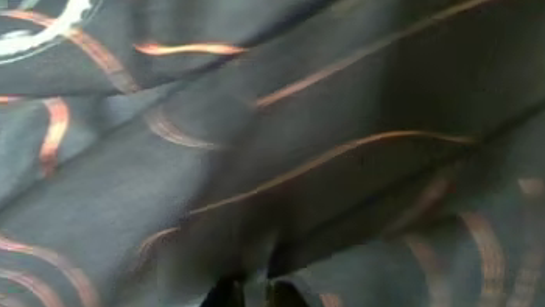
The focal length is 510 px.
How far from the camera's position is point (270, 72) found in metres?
0.086

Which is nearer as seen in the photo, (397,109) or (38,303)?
(397,109)

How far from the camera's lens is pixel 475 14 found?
0.248 ft

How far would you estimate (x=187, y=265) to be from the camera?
0.110 meters

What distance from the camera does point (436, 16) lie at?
77mm

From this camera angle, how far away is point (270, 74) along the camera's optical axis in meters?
0.086

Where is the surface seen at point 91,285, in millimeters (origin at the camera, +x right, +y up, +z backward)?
(-42, -31, -118)

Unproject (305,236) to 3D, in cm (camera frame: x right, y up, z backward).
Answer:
(0.7, -1.6, -10.1)

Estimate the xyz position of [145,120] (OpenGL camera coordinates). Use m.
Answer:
(-0.025, 0.007, -0.099)

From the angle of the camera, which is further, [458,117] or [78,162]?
[78,162]

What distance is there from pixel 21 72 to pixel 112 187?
30mm

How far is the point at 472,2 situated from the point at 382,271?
5.5 cm

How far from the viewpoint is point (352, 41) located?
0.081m

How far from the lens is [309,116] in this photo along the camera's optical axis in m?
0.087

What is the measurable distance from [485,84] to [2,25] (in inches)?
3.54

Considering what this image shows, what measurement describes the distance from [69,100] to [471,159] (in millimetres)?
78

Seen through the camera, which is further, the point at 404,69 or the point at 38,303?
the point at 38,303

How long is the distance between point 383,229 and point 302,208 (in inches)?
0.63

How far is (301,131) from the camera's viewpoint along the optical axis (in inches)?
3.50

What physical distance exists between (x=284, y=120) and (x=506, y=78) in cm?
3.6

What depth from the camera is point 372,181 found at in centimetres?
9.3
